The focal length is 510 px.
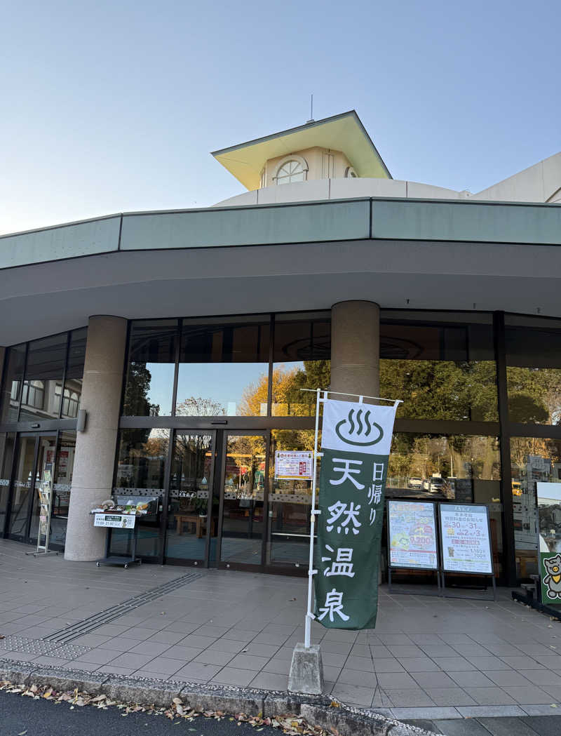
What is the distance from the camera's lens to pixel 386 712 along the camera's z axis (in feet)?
11.4

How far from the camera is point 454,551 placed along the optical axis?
6875 mm

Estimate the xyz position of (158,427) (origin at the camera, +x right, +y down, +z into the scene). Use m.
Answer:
(-2.10, 1.02, 8.73)

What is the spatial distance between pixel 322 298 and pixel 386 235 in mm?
2434

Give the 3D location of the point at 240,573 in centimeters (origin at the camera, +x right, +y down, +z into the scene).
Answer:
(-61, 318, 787)

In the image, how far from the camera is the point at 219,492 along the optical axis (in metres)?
8.23

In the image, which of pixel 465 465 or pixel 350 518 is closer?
pixel 350 518

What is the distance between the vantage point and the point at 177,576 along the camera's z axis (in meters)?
7.59

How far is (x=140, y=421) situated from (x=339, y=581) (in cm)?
567

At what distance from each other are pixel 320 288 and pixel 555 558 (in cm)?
463

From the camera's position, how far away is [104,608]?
5.79 metres

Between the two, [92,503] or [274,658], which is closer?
[274,658]

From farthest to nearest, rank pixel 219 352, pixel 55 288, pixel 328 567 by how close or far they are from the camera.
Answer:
pixel 219 352 → pixel 55 288 → pixel 328 567

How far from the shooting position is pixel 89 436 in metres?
8.72

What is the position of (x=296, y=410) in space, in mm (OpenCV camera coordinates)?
(253, 674, 8141)

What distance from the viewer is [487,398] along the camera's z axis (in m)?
7.93

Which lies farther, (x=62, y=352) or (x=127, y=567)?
(x=62, y=352)

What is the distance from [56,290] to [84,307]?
975 mm

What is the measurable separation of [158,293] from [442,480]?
5.10m

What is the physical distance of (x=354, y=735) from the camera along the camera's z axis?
130 inches

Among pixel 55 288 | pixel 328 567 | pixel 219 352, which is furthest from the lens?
pixel 219 352

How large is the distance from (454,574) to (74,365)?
7.75 m

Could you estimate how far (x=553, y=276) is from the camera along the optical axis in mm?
6242
